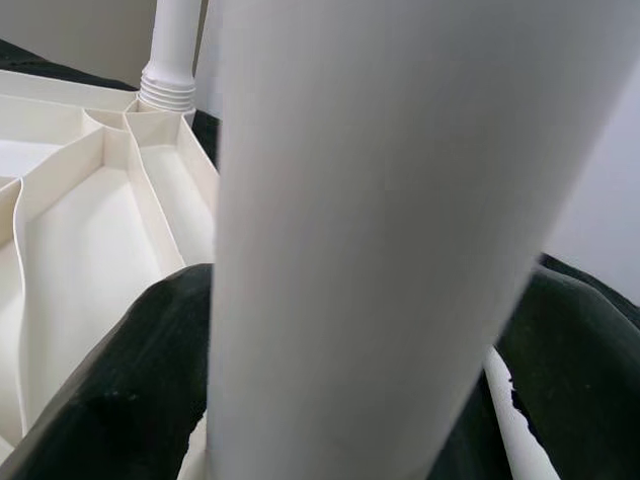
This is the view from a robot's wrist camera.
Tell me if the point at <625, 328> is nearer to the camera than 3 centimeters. No
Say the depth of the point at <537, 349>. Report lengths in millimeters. Around 73 millimeters
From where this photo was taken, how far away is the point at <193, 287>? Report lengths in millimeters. Around 72 millimeters
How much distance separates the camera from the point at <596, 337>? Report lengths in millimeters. Around 63 millimeters
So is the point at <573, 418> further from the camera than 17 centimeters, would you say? No
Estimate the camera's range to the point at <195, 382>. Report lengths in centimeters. Around 6.8 centimeters
